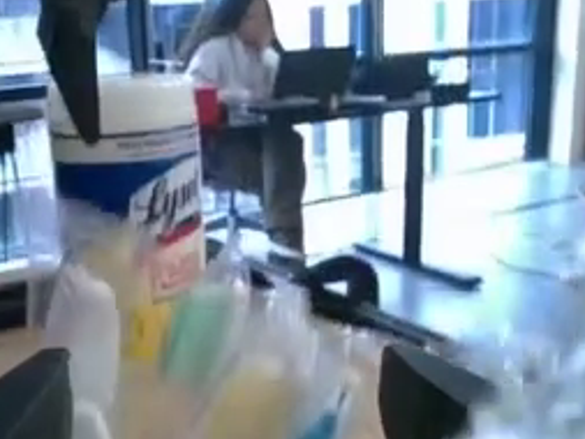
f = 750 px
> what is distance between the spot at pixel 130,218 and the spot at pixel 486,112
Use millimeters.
Roughly 4784 millimeters
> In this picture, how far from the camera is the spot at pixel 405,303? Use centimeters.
Roughly 303.4 centimeters
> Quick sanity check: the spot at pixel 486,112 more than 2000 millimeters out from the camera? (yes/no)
Yes
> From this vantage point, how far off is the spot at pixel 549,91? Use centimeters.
Roughly 521.2 centimeters
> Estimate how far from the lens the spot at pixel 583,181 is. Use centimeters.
Roughly 467.4 centimeters
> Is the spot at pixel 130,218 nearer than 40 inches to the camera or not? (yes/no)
Yes
